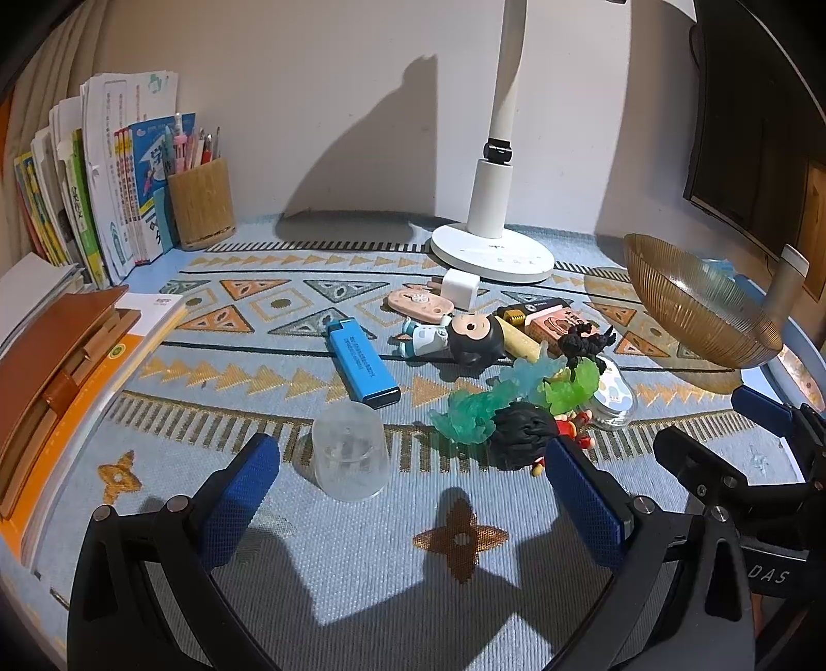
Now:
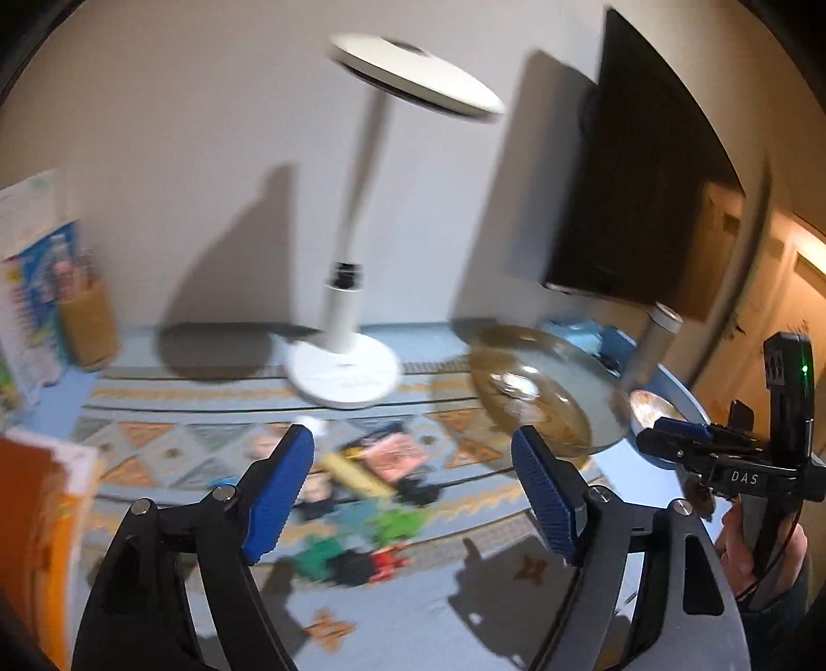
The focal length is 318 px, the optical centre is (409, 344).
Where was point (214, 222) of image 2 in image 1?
[353, 106]
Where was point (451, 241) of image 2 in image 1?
[595, 147]
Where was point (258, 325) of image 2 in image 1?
[396, 214]
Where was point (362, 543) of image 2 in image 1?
hidden
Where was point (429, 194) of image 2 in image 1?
[569, 97]
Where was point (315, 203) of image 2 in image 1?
[460, 93]
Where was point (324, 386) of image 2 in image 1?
[475, 257]
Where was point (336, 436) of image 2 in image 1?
[491, 302]
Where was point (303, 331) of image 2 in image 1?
[444, 222]
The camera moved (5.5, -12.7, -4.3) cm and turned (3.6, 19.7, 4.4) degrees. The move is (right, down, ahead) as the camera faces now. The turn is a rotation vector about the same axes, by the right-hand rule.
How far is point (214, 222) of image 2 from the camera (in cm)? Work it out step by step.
Match in image 1: (353, 106)
Lens distortion: too large to triangulate
Depth ≈ 35.5 cm
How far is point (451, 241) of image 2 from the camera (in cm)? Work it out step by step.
Match in image 1: (595, 147)
Lens distortion: too large to triangulate
Depth ≈ 48.9 cm
